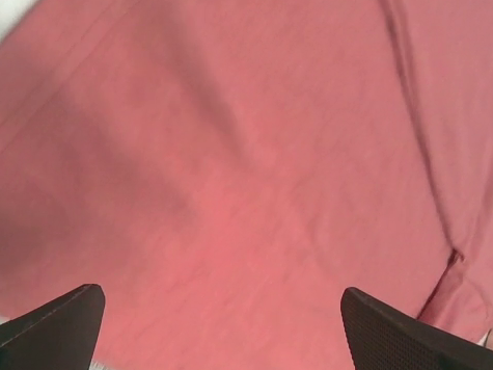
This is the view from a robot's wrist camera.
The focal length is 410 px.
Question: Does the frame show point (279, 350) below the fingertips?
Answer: Yes.

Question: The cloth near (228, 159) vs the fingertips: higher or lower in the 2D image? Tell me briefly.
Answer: The cloth near (228, 159) is higher in the 2D image.

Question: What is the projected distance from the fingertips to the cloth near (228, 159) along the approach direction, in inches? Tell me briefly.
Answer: The along-axis distance from the fingertips to the cloth near (228, 159) works out to 3.2 in.

